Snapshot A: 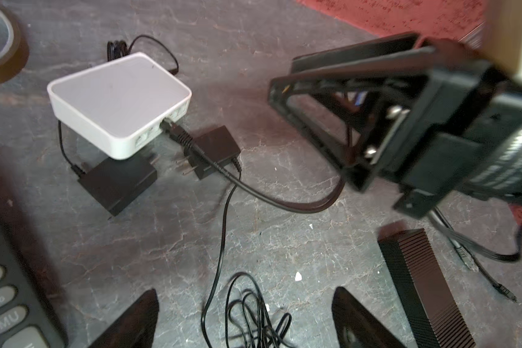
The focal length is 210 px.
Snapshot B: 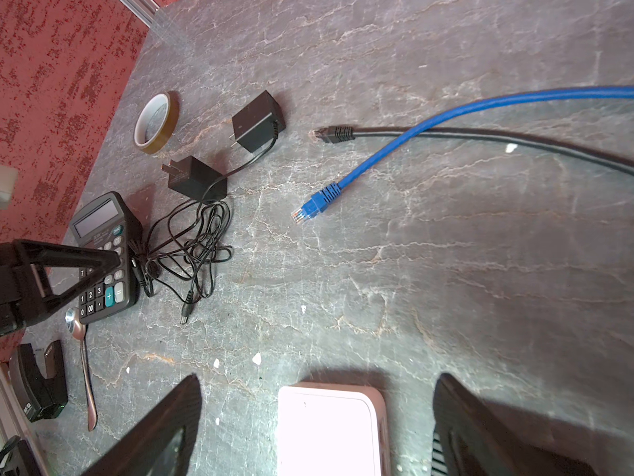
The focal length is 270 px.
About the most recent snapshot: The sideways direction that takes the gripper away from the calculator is right.
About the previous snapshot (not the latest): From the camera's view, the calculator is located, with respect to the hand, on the left.
